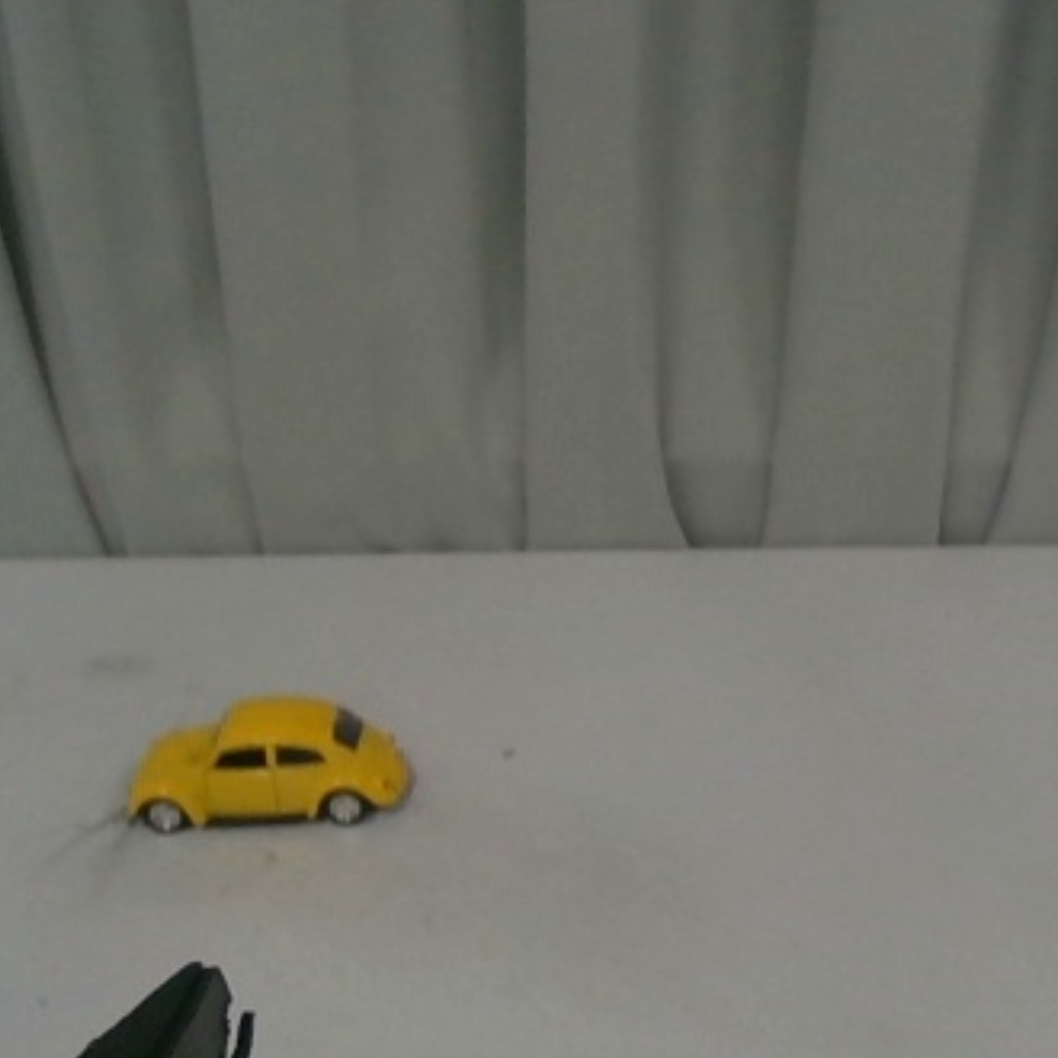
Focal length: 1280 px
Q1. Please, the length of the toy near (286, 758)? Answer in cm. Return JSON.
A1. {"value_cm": 10.4}

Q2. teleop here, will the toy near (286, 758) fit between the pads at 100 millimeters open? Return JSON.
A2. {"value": true}

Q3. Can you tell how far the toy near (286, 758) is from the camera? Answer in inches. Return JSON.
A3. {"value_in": 19.9}

